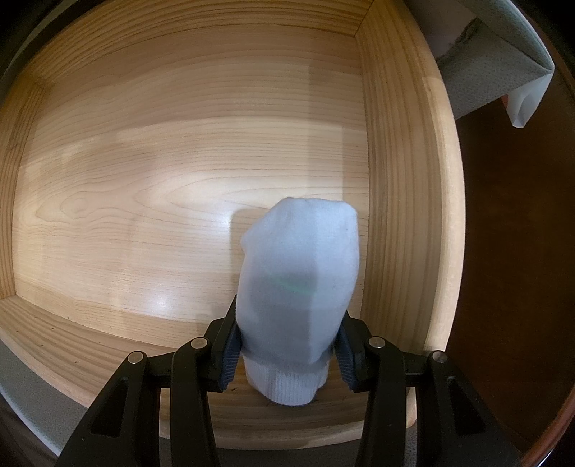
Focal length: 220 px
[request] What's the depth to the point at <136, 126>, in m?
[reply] About 0.119 m.
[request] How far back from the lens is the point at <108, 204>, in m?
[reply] It's about 0.120 m away.
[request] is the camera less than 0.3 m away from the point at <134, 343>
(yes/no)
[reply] yes
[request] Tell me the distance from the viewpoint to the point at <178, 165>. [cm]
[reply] Looks like 12.5 cm.
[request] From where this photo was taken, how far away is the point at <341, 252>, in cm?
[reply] Depth: 7.9 cm.
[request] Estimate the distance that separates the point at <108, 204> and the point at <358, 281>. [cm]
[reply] It's about 18.5 cm.
